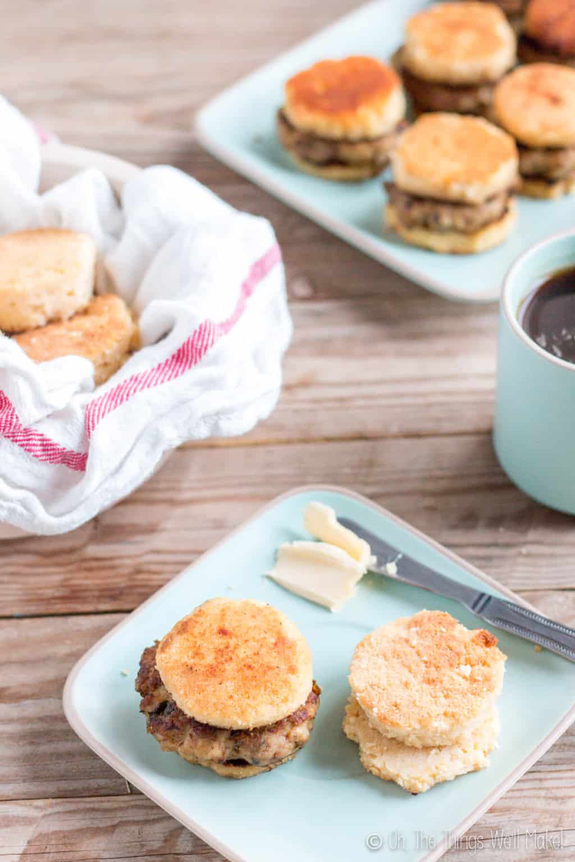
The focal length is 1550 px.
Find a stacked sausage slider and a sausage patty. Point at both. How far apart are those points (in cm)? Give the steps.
Stacked sausage slider: at (230, 688), depth ≈ 58.1 cm
Sausage patty: at (213, 737), depth ≈ 58.2 cm
Offset in the image plane ≈ 2.0 cm
Depth offset = 58.2 − 58.1 = 0.1 cm
Distance = √(offset in the image plane² + depth offset²) = √(2.0² + 0.1²) = 2.0 cm
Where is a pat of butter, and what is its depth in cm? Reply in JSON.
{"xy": [317, 572], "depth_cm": 66.0}
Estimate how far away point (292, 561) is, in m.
0.664
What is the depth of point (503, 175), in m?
0.804
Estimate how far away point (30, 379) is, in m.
0.643
